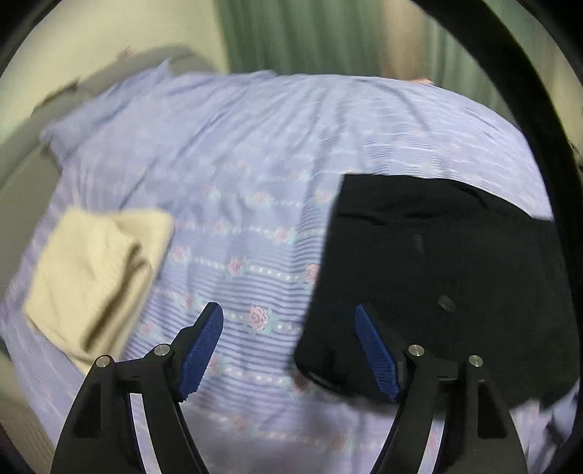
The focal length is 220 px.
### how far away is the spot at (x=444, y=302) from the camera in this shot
About 15.4 cm

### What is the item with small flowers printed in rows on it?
It is a light purple floral bed cover.

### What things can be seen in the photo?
A floral bed cover, dark cloth, beige cloth, curtains, gripper fingers and a black cable or strap.

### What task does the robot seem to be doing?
It seems to be handling or folding cloth items laid out on a bed.

